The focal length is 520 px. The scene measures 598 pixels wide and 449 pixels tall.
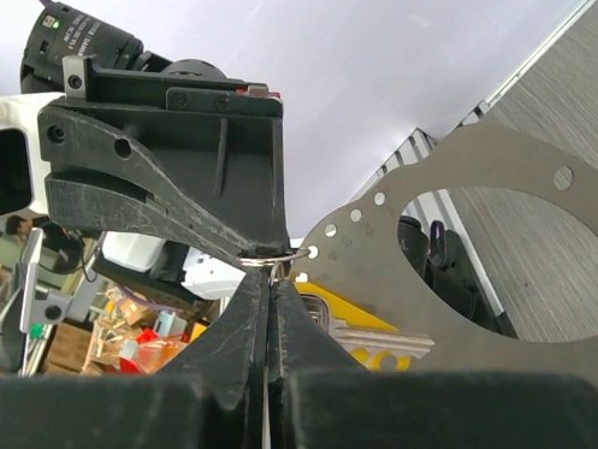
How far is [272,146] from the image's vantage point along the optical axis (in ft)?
0.715

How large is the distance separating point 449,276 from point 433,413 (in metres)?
0.518

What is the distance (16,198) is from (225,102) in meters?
0.109

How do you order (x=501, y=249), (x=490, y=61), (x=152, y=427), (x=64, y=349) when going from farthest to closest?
(x=64, y=349), (x=490, y=61), (x=501, y=249), (x=152, y=427)

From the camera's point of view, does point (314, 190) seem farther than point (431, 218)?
Yes

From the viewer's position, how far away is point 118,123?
0.209 metres

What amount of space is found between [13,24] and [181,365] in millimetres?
677

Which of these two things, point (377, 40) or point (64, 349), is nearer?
point (377, 40)

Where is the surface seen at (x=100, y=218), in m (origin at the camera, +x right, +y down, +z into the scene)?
(-0.083, -0.003, 0.215)

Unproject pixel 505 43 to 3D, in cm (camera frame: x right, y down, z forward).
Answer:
(26.7, -23.4, 67.9)

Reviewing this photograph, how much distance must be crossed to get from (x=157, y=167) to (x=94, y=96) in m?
0.058

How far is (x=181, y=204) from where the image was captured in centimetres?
18.5

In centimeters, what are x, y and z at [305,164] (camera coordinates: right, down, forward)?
(0.9, -9.0, 78.2)

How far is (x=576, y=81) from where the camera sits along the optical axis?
53.4cm

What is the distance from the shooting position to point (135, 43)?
11.50 inches

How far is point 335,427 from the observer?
0.109 feet

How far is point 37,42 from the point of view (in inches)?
10.65

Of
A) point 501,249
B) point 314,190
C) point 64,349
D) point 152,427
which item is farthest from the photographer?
point 64,349

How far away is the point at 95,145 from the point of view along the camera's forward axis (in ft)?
0.660

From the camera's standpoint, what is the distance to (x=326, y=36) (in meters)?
0.659

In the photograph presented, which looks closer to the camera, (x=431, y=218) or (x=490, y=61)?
(x=431, y=218)

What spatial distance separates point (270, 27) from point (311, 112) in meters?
0.133
